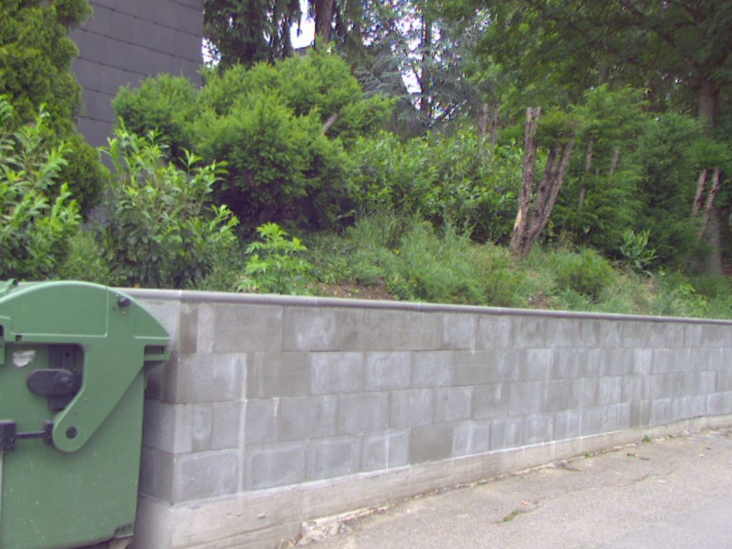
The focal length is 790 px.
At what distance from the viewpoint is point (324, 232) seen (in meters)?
9.39

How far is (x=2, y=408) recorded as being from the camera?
3.23 metres

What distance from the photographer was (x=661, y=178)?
15169 millimetres

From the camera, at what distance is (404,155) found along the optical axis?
37.2 ft

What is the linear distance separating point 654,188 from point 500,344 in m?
9.98

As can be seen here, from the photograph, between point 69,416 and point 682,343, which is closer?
point 69,416

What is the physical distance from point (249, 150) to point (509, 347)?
271cm

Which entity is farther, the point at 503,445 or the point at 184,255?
the point at 503,445

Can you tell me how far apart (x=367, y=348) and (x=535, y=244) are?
7534 millimetres

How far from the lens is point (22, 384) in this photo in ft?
10.8

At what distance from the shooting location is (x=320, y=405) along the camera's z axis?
4.72 metres

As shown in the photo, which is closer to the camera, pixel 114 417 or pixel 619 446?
pixel 114 417

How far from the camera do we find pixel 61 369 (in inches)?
131

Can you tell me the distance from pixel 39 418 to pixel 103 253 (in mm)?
2513

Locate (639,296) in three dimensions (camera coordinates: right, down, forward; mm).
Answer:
(3925, 325, 12389)

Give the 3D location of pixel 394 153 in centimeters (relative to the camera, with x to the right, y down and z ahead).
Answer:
(37, -163, 1154)

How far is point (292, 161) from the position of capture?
22.7 feet

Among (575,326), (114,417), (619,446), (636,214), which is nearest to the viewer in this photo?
(114,417)

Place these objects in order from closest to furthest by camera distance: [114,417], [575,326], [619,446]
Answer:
[114,417] → [575,326] → [619,446]

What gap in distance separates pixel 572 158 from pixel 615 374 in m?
6.52

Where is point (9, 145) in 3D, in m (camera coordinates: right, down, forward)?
(-2.43, -0.86, 5.18)

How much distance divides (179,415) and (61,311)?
880 mm

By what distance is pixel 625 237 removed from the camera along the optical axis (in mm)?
15140
